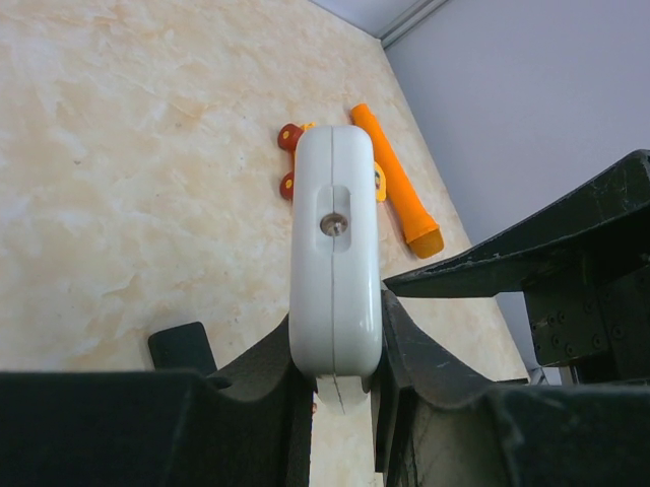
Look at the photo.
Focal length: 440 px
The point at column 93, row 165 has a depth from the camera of 31 cm.
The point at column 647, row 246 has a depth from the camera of 16 cm.
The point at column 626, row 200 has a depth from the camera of 15 cm.
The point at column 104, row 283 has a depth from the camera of 28 cm.
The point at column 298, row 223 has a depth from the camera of 9 cm.
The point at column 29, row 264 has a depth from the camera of 26 cm.
